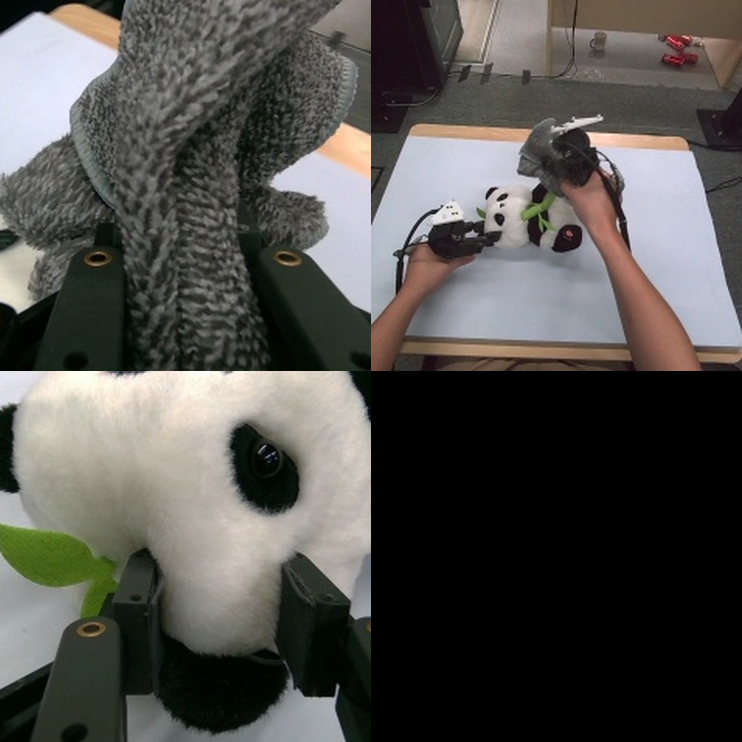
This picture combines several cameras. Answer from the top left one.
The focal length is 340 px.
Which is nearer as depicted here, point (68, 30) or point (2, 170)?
point (2, 170)

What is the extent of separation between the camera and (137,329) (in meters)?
0.065

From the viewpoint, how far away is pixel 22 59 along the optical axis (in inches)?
15.32

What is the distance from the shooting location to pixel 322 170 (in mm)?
328

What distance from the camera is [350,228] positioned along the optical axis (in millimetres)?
298

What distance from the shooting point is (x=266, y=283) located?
70 mm

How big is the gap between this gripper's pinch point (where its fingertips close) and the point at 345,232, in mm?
230

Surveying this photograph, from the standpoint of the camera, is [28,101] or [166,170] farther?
[28,101]

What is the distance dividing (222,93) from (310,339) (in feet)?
0.151

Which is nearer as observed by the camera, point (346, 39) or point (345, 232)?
point (345, 232)

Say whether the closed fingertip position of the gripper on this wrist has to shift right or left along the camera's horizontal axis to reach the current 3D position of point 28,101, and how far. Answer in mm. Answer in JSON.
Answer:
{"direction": "left", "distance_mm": 170}

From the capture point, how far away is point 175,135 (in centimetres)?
6.8

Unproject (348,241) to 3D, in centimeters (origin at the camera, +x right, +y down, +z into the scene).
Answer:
(13.2, 4.6, 29.1)

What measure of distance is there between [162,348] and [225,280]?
1.8cm

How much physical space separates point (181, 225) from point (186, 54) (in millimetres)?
35

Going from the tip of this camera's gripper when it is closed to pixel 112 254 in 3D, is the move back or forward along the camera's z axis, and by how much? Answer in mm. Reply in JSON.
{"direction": "back", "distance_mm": 37}

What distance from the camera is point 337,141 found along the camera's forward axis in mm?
365

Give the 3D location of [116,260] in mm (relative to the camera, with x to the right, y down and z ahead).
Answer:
(-15, 17, 73)

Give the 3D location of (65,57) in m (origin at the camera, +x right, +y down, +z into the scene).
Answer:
(-0.146, -0.155, 0.393)

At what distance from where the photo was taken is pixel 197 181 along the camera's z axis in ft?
0.243

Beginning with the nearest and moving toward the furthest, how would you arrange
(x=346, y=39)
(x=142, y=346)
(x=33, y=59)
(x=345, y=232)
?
(x=142, y=346)
(x=345, y=232)
(x=33, y=59)
(x=346, y=39)

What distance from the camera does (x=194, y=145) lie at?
0.246 feet

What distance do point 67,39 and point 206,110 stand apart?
1.352 feet

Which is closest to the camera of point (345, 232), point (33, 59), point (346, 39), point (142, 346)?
point (142, 346)

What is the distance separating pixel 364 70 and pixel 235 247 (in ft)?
4.982

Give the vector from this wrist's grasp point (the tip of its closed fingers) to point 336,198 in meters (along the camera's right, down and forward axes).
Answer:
(0.136, 0.003, 0.200)

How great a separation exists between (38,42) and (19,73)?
0.188 feet
